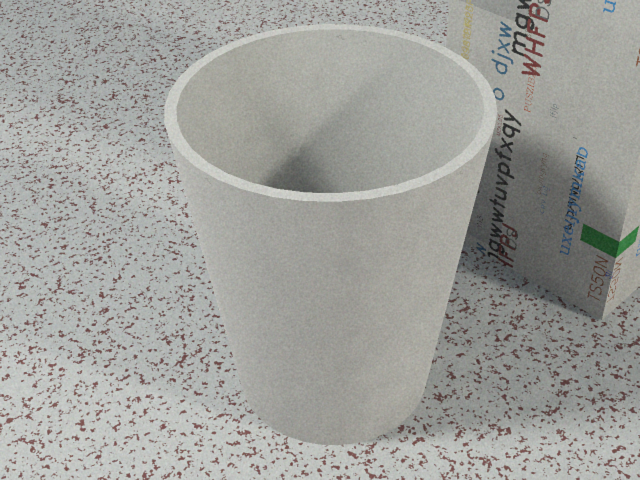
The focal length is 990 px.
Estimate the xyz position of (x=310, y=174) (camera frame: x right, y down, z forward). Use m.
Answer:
(-0.003, -0.019, 0.294)

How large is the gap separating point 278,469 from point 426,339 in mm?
56

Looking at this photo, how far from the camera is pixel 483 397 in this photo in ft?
0.965

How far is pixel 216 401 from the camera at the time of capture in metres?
0.295

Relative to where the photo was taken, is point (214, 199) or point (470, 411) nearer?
point (214, 199)

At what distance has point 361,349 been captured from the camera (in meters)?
0.250

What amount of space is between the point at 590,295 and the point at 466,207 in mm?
97

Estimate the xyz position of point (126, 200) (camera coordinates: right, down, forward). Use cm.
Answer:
(-7.3, -1.5, 37.2)

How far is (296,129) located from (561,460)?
0.119 meters

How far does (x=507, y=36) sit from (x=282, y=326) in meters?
0.113

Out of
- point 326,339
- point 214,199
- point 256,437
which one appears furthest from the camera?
point 256,437

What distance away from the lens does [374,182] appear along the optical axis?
29.3 centimetres

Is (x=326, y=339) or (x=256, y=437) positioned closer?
(x=326, y=339)

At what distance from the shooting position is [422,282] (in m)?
0.242

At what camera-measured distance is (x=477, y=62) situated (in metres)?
0.304

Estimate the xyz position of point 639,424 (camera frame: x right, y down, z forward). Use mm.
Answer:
(92, 53, 285)

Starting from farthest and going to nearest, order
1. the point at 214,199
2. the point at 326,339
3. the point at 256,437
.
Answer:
the point at 256,437, the point at 326,339, the point at 214,199

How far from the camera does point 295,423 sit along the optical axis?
0.277 meters

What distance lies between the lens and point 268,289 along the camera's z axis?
237 millimetres

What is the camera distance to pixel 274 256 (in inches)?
8.94

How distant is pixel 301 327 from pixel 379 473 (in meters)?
0.056

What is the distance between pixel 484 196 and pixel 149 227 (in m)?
0.121
